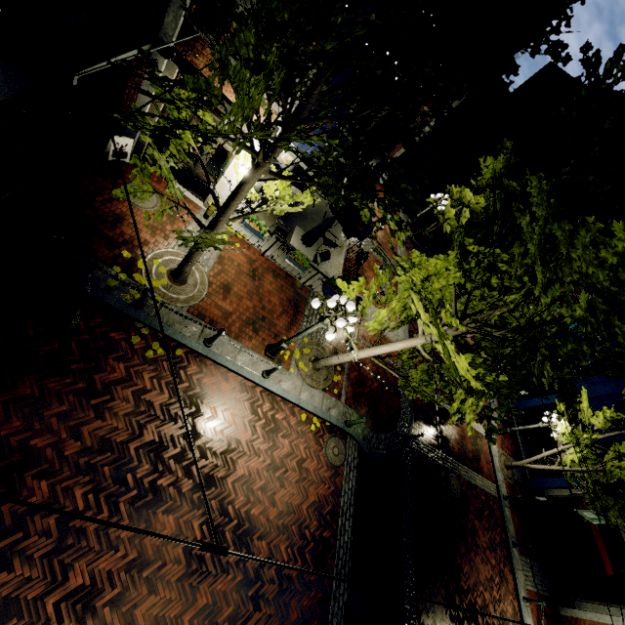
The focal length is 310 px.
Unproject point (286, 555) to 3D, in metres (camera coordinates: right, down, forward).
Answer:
(-0.66, 6.21, 8.00)

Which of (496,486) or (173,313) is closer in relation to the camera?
(173,313)

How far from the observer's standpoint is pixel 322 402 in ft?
35.2

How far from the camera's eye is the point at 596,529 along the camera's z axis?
15188 mm

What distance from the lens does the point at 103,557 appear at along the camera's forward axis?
5.79 meters

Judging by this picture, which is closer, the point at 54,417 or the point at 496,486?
the point at 54,417

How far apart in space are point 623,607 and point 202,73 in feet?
87.9

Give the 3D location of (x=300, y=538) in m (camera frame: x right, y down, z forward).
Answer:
(-0.33, 6.09, 8.41)

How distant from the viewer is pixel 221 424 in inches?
325

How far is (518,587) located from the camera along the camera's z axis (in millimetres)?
13945

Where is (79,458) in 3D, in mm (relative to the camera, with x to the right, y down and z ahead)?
(-4571, 2865, 6133)

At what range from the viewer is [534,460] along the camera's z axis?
17.1 m

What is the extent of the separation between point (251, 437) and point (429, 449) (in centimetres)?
912

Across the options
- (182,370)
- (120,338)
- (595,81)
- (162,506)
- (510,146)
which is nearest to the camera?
(595,81)

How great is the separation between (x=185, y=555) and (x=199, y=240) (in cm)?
654

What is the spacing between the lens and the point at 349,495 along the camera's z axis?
1005cm

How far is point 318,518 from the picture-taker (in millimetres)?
9031

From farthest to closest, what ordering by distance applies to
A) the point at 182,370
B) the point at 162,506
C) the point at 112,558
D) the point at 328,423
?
the point at 328,423 → the point at 182,370 → the point at 162,506 → the point at 112,558

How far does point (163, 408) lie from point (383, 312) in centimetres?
589

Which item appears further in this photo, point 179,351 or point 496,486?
point 496,486

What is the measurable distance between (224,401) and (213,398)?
32cm

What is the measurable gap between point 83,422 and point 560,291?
8770mm

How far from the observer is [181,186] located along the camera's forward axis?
10477 millimetres
